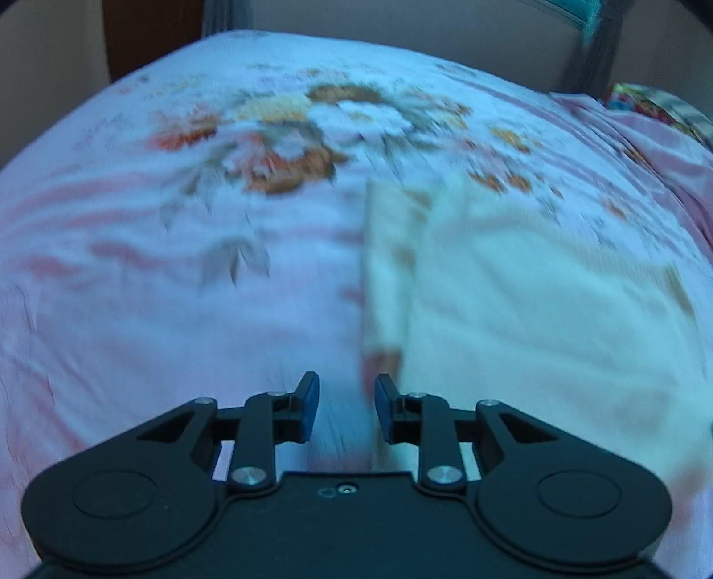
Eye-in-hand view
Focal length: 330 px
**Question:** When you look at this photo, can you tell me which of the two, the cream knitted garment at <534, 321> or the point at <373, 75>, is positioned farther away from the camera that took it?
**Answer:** The point at <373, 75>

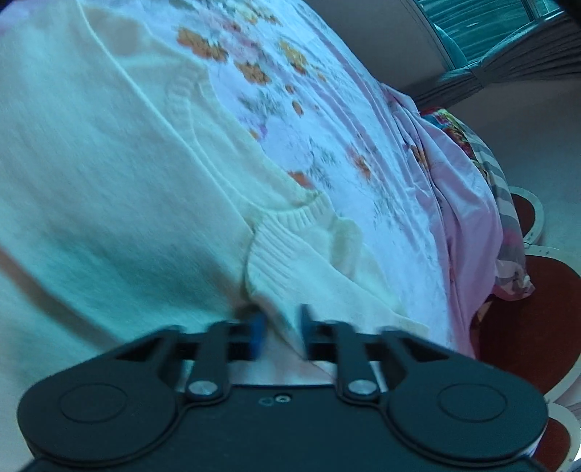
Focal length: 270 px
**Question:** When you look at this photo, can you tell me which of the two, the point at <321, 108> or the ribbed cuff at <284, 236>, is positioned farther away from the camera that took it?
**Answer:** The point at <321, 108>

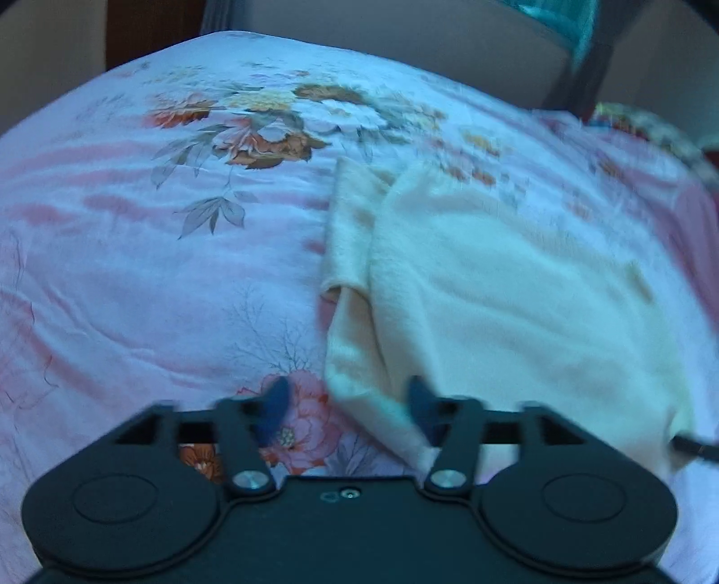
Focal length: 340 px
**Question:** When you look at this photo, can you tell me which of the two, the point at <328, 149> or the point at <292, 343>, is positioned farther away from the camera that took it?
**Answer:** The point at <328, 149>

